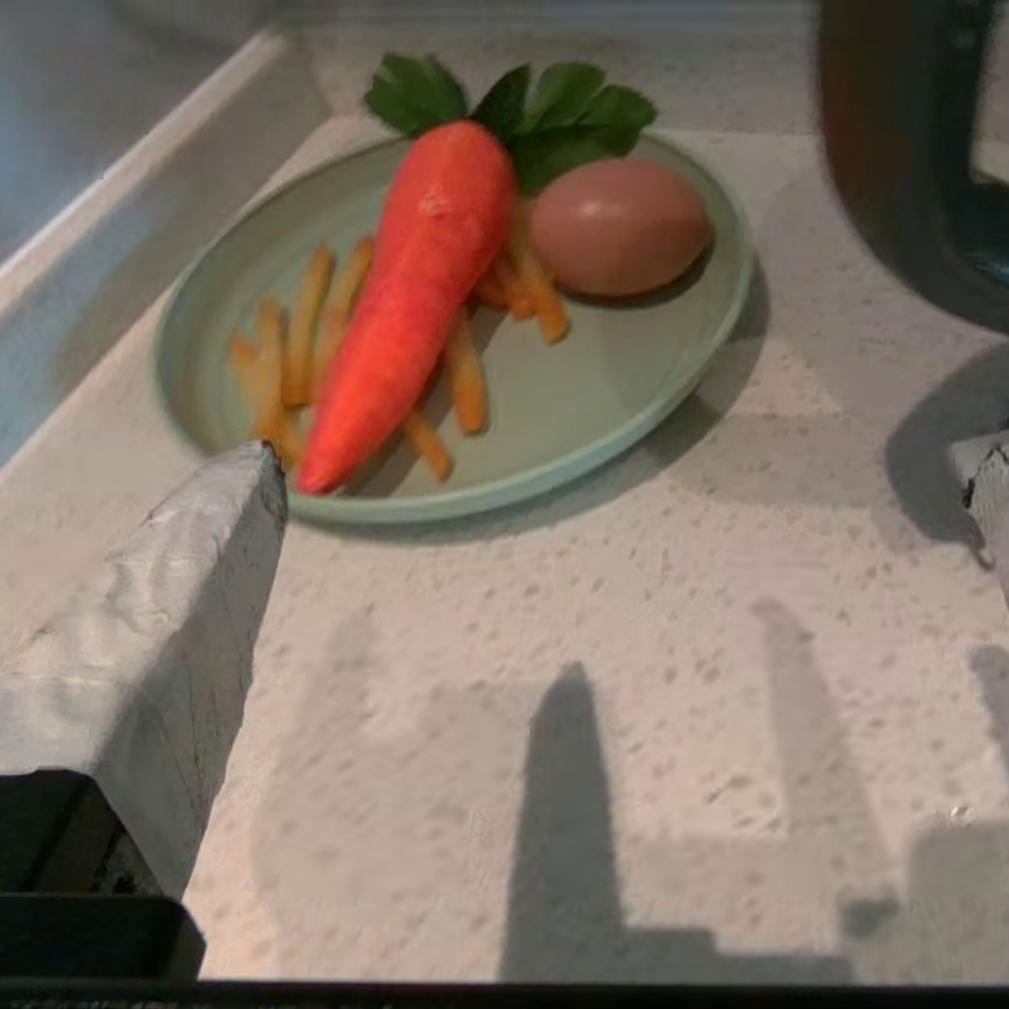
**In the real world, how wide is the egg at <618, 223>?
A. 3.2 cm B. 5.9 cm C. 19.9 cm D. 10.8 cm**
B

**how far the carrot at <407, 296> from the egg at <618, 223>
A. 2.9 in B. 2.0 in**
A

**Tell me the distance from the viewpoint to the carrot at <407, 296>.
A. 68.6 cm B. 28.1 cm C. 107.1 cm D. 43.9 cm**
B

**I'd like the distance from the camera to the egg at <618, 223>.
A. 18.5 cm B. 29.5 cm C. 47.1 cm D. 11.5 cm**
B

